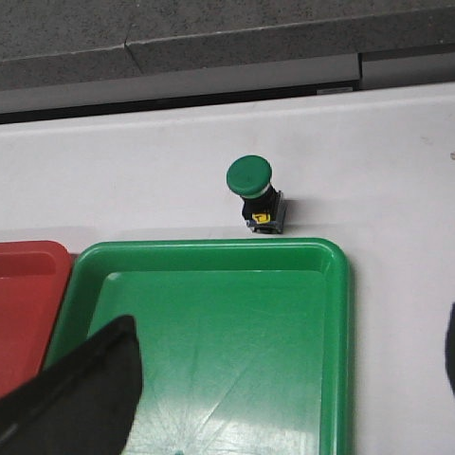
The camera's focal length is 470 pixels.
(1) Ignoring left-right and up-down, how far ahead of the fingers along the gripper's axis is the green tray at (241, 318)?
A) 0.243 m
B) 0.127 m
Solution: A) 0.243 m
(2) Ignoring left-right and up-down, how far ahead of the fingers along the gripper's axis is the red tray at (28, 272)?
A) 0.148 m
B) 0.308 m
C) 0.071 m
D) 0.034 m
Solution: B) 0.308 m
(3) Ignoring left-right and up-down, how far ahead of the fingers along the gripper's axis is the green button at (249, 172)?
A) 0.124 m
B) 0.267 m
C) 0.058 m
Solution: B) 0.267 m
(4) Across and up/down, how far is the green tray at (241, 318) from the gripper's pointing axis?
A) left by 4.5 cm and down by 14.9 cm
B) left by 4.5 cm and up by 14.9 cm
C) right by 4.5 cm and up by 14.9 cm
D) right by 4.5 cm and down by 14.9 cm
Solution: A) left by 4.5 cm and down by 14.9 cm
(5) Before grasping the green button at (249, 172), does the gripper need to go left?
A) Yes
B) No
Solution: A) Yes
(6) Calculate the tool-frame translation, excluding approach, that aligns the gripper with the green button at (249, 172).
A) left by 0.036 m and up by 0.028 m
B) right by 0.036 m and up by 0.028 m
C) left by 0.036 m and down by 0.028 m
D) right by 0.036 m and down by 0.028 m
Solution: C) left by 0.036 m and down by 0.028 m
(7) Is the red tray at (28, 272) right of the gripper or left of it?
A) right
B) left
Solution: B) left
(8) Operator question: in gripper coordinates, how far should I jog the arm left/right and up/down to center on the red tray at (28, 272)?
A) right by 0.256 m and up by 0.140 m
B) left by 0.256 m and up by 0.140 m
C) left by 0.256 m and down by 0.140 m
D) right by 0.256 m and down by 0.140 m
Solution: C) left by 0.256 m and down by 0.140 m
